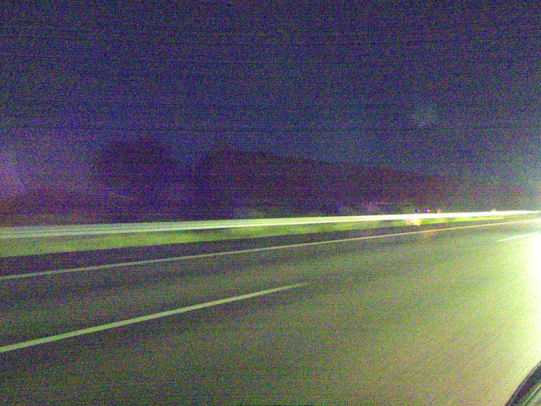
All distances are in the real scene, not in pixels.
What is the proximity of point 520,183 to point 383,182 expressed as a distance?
4264 centimetres

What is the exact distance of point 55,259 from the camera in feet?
28.0

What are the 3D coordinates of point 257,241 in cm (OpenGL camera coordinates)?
(-49, -136, -1239)

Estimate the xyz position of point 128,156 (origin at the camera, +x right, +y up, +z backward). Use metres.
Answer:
(-17.36, 5.50, -41.43)

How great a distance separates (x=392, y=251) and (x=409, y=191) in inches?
1040

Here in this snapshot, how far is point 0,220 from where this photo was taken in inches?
531

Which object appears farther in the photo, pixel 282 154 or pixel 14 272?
pixel 282 154

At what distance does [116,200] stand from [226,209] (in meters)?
24.9

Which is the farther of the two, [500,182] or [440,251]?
[500,182]

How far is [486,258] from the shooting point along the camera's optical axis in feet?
28.8

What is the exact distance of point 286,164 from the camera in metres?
23.7

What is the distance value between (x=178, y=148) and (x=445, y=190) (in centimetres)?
3238

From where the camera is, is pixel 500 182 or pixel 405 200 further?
pixel 500 182

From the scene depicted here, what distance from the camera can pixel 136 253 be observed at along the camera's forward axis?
9.51 m

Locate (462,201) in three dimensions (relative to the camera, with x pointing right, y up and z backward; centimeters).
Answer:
(2342, 17, -4049)

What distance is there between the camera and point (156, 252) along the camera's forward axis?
31.7 feet

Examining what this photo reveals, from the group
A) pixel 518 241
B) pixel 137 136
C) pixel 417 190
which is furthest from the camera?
pixel 137 136

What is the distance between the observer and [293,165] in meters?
24.2

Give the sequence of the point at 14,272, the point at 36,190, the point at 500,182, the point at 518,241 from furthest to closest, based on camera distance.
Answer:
the point at 500,182 > the point at 36,190 > the point at 518,241 > the point at 14,272

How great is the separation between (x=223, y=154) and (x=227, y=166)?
724mm

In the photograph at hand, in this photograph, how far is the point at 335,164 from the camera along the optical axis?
27.0m

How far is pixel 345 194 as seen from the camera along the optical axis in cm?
2770

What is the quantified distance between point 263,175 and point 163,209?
7.26 meters
